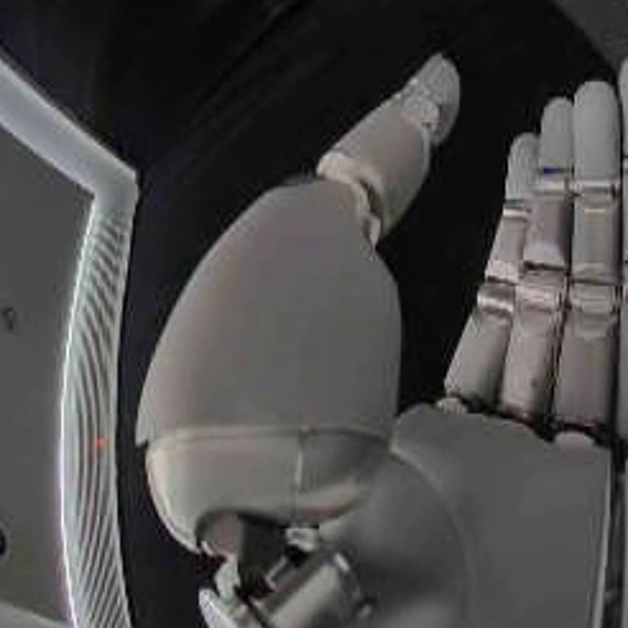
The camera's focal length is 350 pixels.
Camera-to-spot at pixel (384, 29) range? 0.87 meters.
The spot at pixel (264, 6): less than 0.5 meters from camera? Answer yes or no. No.
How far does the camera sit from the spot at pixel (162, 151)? 1.60 meters.
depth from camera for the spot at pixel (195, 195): 1.30 meters.
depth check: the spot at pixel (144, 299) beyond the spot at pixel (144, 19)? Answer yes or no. Yes.
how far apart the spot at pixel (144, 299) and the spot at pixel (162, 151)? 0.60 meters.
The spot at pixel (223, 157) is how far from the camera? 1.23 meters.
